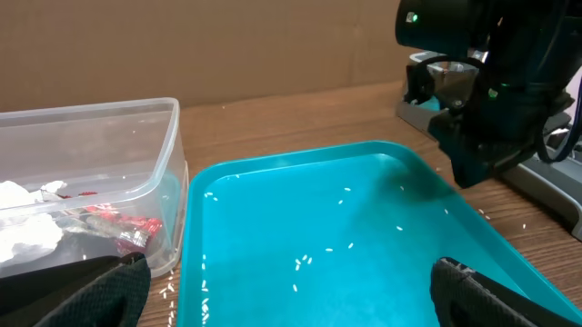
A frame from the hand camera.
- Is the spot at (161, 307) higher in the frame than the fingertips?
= no
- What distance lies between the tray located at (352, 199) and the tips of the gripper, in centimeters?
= 26.4
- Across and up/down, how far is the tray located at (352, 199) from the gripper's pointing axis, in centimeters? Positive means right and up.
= (7.2, -11.9)
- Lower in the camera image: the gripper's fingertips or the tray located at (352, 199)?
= the gripper's fingertips
